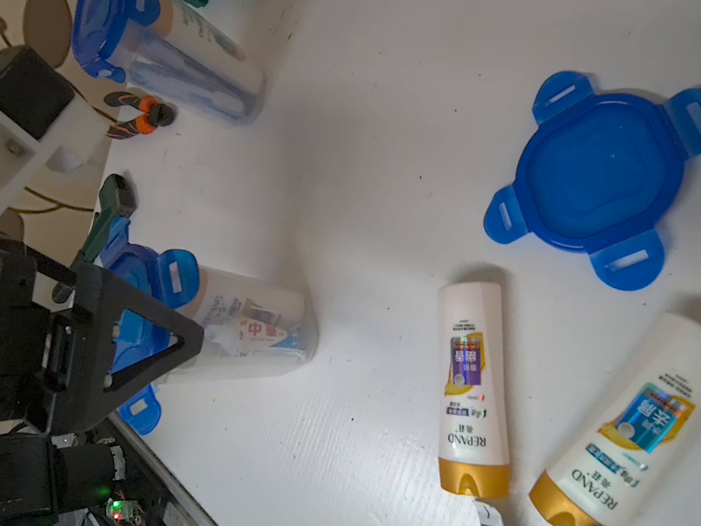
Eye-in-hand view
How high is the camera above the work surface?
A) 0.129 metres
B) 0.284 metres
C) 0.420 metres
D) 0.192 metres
B
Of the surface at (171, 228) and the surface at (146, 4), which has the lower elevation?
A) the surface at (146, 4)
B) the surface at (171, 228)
B
